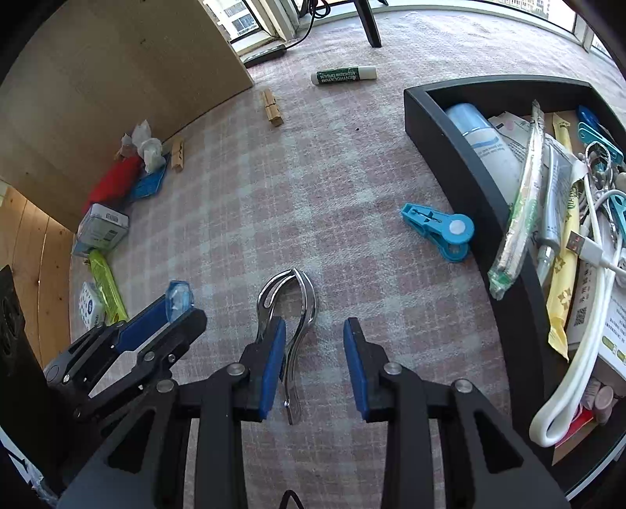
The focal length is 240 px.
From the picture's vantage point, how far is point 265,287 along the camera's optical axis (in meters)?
0.17

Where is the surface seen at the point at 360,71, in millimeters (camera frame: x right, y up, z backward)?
(47, 190, -183)

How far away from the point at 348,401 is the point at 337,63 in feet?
1.10

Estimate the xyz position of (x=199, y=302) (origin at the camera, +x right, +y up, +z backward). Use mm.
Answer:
(-101, -37, -193)

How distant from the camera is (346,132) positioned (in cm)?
18.5

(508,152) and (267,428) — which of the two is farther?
(267,428)

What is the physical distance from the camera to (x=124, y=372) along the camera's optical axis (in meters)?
0.21

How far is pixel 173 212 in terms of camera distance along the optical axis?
0.754 ft

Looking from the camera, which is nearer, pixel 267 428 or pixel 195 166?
pixel 267 428

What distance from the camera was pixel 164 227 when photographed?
0.23m

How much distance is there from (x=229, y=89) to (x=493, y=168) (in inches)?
11.95

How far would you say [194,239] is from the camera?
210 mm

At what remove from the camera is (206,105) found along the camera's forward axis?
25.1cm

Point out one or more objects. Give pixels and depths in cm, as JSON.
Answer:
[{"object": "black container", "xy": [430, 125], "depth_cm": 12.1}, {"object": "blue clothespin", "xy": [436, 231], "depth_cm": 12.9}, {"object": "shiny metal clip", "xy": [306, 297], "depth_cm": 16.1}]

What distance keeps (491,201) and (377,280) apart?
8.7 cm

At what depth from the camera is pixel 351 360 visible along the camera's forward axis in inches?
3.71

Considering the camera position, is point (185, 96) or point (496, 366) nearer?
point (496, 366)

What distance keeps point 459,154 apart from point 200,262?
0.21 m
